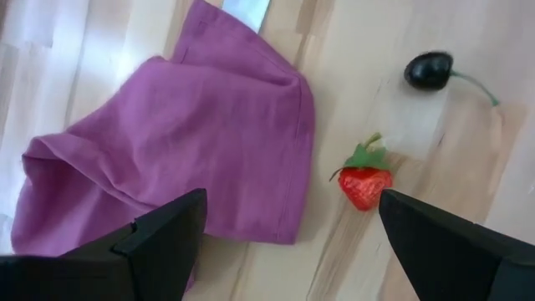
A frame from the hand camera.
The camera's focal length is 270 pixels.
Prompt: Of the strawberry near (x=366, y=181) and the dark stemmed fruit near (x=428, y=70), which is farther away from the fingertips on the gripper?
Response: The dark stemmed fruit.

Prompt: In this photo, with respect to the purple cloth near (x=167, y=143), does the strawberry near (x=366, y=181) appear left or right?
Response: Right.

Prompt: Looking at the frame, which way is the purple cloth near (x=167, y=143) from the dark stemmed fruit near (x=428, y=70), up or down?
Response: Down.

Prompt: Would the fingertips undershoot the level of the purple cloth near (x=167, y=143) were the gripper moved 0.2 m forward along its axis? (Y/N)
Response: N.

